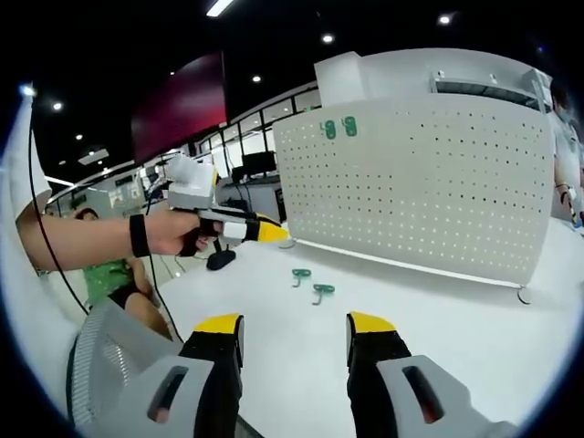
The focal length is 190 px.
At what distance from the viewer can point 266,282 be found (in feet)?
1.41

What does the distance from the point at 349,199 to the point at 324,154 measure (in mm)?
121

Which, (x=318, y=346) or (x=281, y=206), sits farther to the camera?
(x=281, y=206)

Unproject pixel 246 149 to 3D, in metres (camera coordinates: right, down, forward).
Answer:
(-1.352, -2.147, 4.983)

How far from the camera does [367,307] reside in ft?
1.01

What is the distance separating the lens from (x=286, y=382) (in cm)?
19.5

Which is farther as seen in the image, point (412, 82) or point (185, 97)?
point (412, 82)

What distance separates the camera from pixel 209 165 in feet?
0.78

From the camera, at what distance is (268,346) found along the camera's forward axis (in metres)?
0.26

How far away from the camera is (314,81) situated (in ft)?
10.09

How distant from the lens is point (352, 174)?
0.41m

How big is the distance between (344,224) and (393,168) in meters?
0.19

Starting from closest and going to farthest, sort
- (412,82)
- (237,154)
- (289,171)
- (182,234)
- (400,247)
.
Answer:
(182,234)
(400,247)
(289,171)
(412,82)
(237,154)

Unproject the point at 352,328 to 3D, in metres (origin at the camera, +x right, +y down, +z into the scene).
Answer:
(0.029, 0.052, 0.086)

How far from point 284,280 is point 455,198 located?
0.41m

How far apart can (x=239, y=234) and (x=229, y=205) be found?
2.55 metres

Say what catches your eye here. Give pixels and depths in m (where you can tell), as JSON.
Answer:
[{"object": "green shirt", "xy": [109, 275]}, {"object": "black stand", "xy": [219, 265], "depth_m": 0.510}, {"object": "white pegboard mounting plate", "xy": [429, 192], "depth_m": 0.303}]

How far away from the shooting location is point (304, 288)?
1.281 feet
